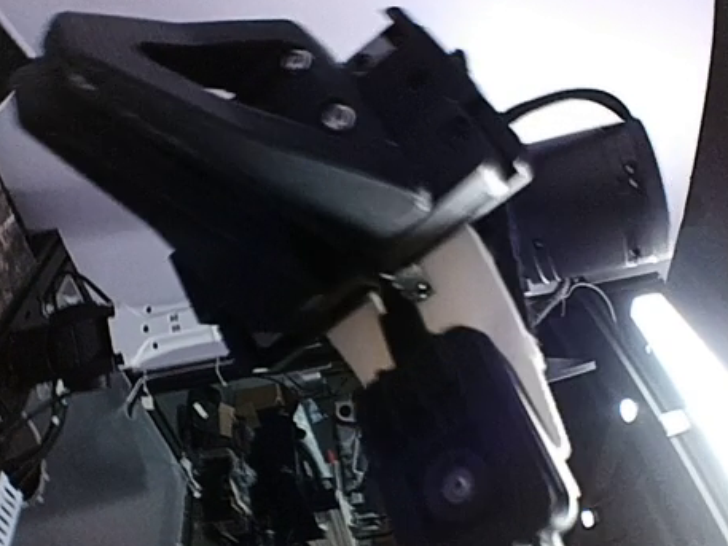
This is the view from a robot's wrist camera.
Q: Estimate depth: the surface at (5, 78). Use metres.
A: 0.311m
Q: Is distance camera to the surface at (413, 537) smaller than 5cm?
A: no
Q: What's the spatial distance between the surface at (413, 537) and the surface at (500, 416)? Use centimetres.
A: 3.3cm
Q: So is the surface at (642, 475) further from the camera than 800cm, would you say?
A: no
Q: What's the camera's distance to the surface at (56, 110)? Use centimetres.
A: 7.3cm
